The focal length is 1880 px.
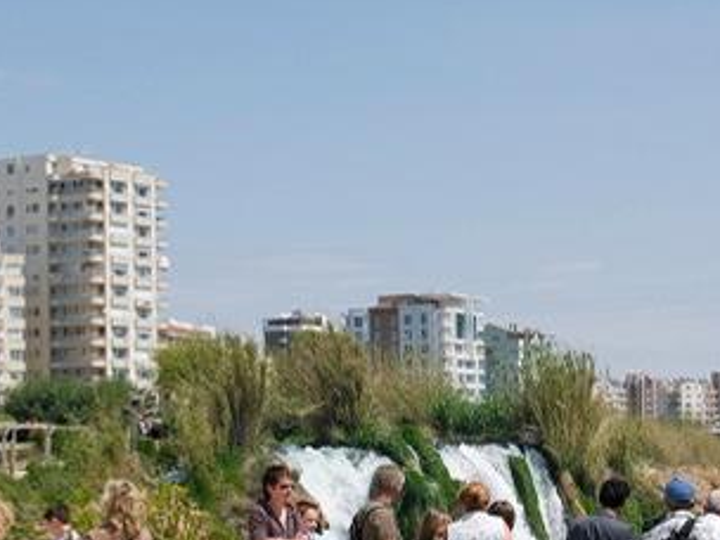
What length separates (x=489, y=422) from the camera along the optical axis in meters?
33.6

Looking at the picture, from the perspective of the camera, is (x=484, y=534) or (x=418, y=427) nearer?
(x=484, y=534)

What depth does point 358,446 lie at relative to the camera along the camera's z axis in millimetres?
31598

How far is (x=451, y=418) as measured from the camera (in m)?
33.4

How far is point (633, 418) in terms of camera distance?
1450 inches

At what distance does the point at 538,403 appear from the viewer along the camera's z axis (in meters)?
33.4

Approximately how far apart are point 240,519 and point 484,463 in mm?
6696

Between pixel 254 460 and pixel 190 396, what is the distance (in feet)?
5.23

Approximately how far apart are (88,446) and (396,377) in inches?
237

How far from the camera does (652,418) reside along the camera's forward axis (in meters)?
39.5

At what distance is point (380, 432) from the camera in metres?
31.6

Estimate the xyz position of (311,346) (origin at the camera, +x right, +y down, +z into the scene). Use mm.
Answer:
(-836, 1339, 32661)

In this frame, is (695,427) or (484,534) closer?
(484,534)

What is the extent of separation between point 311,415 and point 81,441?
694 cm

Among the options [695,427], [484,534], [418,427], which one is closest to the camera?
[484,534]

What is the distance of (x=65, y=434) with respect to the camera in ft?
152

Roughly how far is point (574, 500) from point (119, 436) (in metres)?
7.96

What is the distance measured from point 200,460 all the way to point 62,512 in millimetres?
15090

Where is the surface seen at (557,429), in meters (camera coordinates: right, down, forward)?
(3.51, 2.84, 33.17)

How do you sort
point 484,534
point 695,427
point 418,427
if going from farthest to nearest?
point 695,427, point 418,427, point 484,534

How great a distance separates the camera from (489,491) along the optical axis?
1268cm

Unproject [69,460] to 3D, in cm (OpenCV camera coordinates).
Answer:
(-559, 369, 3666)
